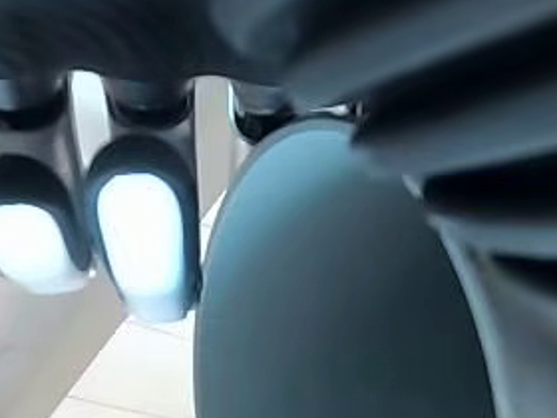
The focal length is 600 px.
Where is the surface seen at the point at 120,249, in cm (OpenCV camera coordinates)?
(-3.2, 0.8, 11.9)

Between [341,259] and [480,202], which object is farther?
[341,259]

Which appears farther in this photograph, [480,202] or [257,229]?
[257,229]

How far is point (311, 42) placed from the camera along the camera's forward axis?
0.07 metres

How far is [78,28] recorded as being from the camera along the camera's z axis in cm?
8.0

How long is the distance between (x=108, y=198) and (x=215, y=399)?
6.2cm

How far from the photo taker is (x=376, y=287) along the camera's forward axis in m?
0.13

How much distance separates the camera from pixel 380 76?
0.204 ft

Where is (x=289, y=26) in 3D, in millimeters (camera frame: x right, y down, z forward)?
(1, -19, 65)

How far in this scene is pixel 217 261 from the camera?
139 mm

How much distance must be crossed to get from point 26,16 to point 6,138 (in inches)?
1.41

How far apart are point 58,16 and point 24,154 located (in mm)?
39

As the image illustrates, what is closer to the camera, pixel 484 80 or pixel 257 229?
pixel 484 80

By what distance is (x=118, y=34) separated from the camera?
0.08 metres

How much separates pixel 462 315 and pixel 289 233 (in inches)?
1.61

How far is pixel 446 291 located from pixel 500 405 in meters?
0.06

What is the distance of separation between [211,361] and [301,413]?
25 millimetres

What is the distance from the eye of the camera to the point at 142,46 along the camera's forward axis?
84 millimetres

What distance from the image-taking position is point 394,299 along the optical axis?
0.13 metres

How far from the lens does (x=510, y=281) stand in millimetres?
69

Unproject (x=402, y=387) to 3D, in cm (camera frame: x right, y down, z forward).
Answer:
(2.7, 3.9, 13.0)
